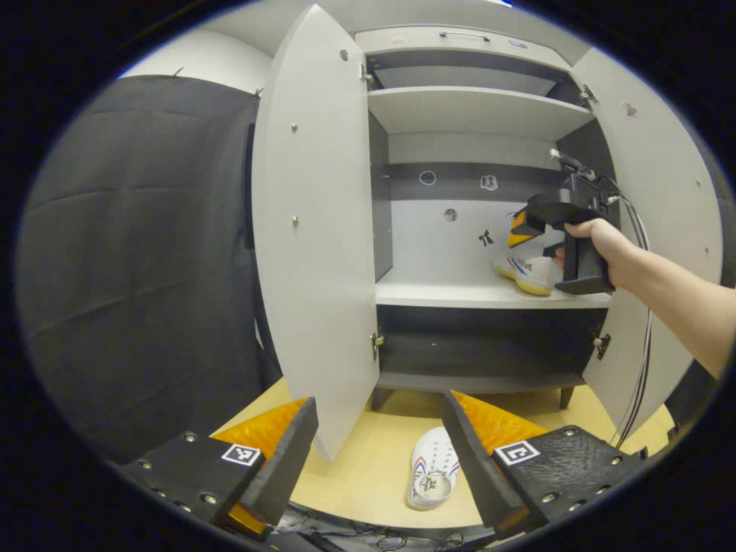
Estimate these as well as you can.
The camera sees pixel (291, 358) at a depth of 205 millimeters.
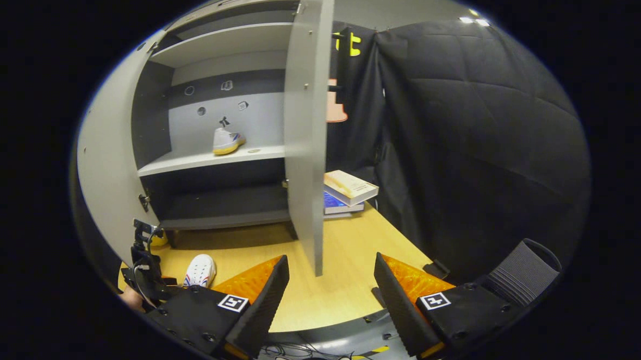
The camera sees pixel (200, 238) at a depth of 468 millimeters.
